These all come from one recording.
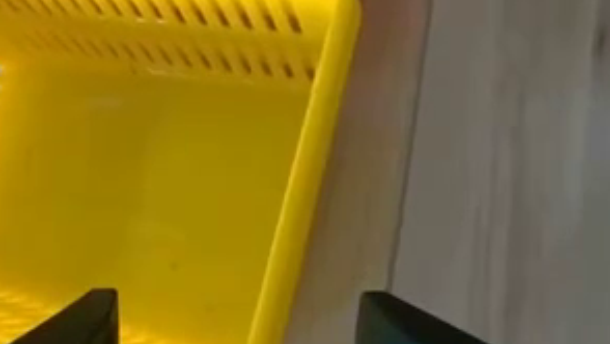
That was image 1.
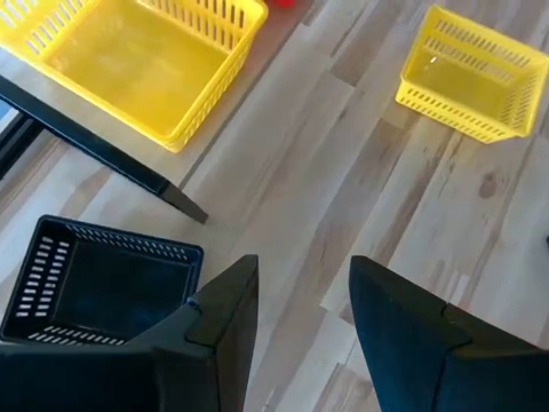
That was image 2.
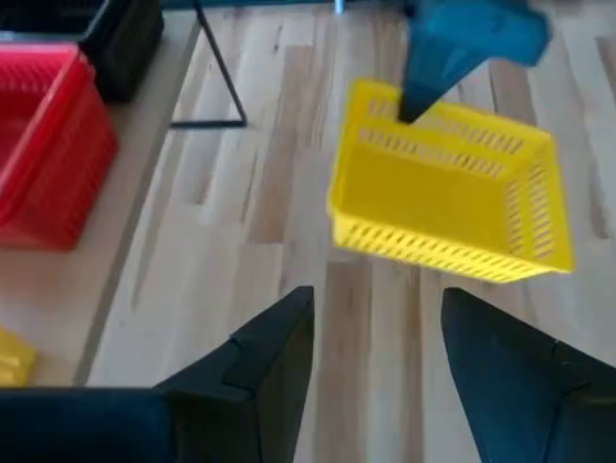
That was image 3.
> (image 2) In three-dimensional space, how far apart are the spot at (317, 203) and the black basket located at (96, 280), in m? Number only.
0.248
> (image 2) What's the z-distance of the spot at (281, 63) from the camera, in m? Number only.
0.459
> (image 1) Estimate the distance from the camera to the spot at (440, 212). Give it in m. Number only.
0.358
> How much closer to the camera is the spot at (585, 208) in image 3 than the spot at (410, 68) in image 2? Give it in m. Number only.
0.067
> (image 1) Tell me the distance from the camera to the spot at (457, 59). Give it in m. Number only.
0.379
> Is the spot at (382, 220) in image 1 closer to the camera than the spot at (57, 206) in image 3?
Yes
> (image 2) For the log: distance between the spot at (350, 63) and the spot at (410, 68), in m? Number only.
0.072
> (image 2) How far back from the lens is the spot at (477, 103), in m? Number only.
0.468
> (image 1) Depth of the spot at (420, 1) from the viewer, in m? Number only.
0.232
